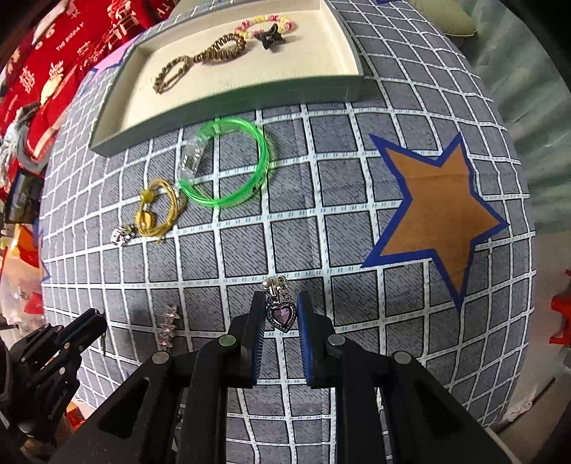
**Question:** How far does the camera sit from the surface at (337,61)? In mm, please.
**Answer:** 157

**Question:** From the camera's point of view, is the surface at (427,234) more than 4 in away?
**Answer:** yep

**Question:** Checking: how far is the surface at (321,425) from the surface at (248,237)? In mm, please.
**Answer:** 175

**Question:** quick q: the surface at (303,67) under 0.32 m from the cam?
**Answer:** yep

